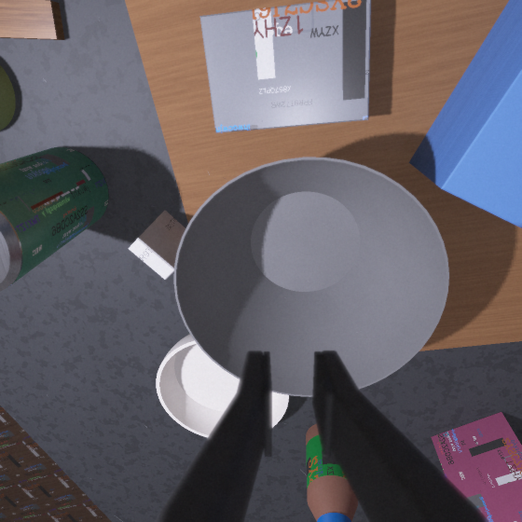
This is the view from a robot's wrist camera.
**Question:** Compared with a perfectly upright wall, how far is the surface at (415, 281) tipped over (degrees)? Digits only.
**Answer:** 25

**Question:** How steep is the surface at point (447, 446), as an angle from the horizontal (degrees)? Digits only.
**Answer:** 90

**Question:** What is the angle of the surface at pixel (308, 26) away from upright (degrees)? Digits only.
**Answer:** 90

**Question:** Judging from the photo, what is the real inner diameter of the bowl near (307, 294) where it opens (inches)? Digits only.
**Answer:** 6.6

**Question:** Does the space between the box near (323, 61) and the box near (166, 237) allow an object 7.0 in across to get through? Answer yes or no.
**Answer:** no

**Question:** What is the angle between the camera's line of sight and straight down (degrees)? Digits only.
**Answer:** 26

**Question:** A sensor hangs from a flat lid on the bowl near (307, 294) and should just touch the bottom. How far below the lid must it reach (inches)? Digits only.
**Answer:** 3.2

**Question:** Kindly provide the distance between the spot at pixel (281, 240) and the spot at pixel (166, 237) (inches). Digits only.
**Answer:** 3.6

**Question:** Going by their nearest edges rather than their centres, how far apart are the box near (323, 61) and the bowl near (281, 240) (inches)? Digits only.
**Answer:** 1.3

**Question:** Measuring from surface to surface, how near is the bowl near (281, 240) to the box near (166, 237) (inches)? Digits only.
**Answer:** 0.6

